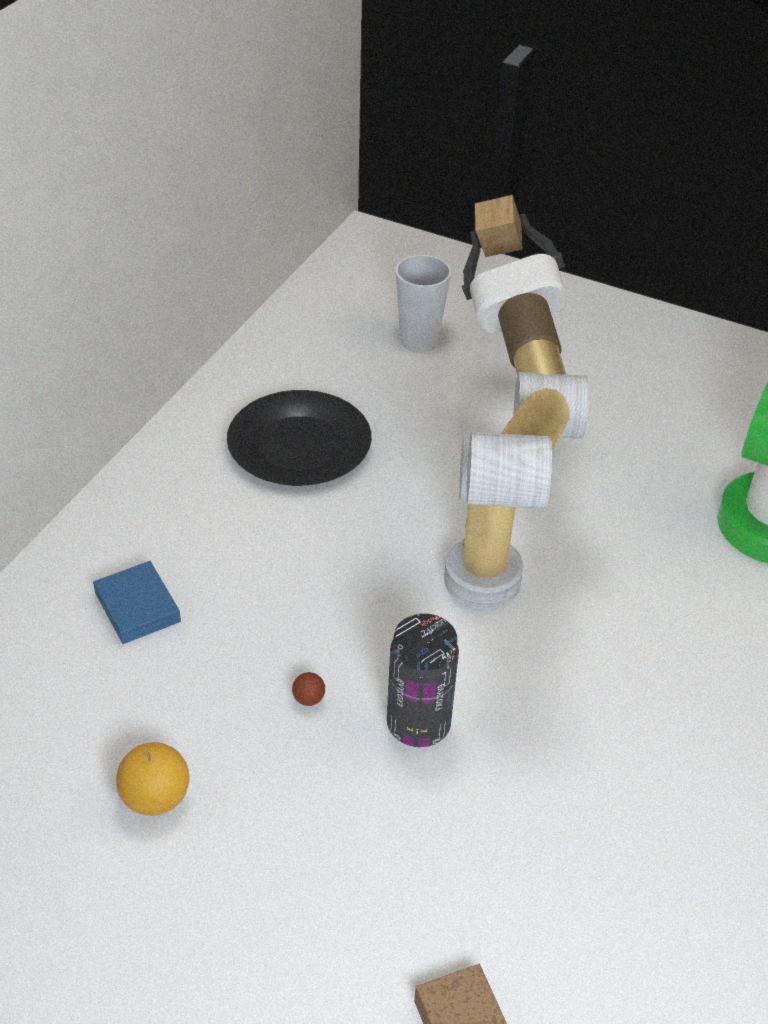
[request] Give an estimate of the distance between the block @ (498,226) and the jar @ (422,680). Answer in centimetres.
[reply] 56
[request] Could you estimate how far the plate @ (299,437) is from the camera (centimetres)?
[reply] 158
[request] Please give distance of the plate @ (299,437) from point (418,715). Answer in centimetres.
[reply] 48
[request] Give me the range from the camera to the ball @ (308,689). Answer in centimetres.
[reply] 127
